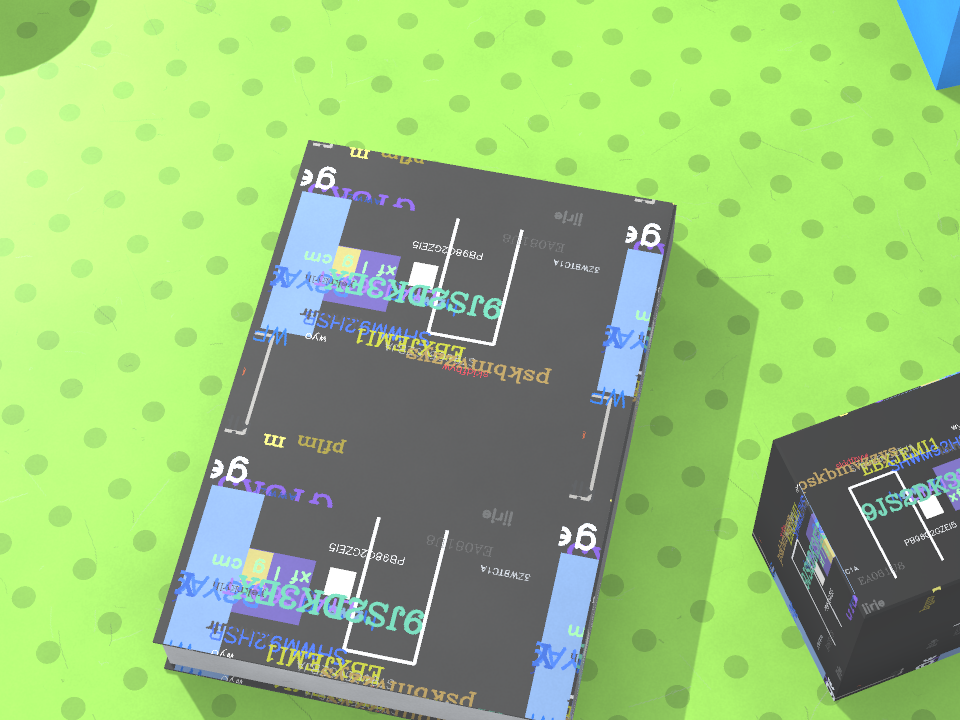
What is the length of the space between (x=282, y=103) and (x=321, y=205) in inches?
2.72

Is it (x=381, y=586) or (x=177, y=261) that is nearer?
(x=381, y=586)

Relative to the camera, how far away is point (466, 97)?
808 millimetres

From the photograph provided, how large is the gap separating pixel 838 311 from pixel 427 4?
0.20 m

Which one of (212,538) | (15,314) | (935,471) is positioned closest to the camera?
(935,471)

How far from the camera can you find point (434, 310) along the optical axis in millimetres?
735

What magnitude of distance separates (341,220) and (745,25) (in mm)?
182

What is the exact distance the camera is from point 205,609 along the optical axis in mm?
685

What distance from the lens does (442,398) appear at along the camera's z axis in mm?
719

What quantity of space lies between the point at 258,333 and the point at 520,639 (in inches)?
5.61

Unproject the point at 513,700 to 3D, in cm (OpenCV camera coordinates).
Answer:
(1.0, 10.6, 66.8)

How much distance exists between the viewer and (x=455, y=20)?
825 mm

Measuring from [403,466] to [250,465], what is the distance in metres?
0.05

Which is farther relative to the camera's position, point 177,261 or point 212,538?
point 177,261

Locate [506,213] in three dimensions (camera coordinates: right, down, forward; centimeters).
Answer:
(0.9, -5.1, 75.3)

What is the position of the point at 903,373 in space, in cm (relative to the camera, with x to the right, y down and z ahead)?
(14.8, 0.5, 74.8)

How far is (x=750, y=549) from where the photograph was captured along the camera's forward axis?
71.8 cm

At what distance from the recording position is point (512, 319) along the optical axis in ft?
2.40

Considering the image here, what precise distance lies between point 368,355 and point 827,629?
7.05 inches

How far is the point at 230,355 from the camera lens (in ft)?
2.48

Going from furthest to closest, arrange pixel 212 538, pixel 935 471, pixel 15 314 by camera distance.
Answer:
pixel 15 314
pixel 212 538
pixel 935 471

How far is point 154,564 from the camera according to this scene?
720 millimetres
